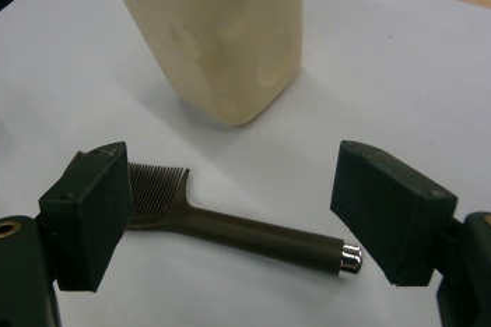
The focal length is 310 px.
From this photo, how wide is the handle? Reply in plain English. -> Edge to edge, the handle spans 1.6 cm.
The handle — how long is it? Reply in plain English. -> At full length, the handle measures close to 10.5 cm.
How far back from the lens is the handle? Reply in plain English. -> The handle is at a depth of 15.9 cm.
